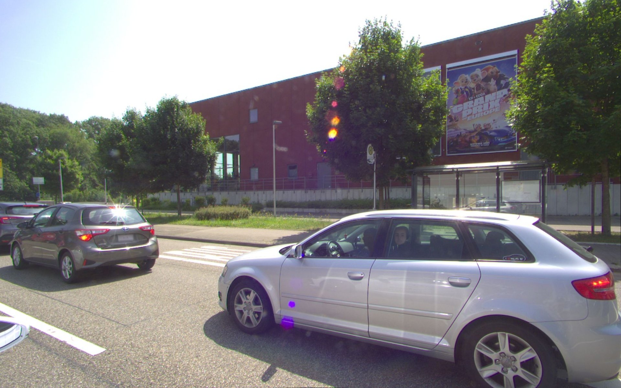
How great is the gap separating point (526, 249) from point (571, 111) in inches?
396

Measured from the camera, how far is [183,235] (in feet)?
44.7

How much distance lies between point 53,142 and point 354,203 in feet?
271

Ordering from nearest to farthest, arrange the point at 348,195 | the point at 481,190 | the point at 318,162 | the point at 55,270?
the point at 55,270
the point at 481,190
the point at 348,195
the point at 318,162

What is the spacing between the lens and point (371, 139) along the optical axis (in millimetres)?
11984

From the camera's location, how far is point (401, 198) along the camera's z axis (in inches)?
919

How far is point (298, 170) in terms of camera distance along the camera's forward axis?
98.7 ft

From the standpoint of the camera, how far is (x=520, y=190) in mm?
11594

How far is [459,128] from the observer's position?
22.8 meters

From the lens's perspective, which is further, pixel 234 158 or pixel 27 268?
pixel 234 158

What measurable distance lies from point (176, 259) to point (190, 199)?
81.9 ft

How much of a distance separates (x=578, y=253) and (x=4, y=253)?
13.4 m

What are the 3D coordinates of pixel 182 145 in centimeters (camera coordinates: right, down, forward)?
(-858, -350, 2118)

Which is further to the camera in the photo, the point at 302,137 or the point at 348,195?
the point at 302,137

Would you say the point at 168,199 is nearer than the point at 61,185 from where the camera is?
Yes

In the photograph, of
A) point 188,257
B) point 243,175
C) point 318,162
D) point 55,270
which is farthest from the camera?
point 243,175

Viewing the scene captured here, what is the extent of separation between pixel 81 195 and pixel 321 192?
6546 centimetres

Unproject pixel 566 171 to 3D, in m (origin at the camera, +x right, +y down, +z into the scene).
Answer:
(8.69, -0.93, 10.81)

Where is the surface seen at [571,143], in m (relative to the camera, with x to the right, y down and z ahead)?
(7.61, -1.58, 9.28)

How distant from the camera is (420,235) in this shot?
4.11m

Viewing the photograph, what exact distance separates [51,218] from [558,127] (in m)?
13.3

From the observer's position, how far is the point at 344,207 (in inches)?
956

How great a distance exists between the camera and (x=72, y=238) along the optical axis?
5929 mm
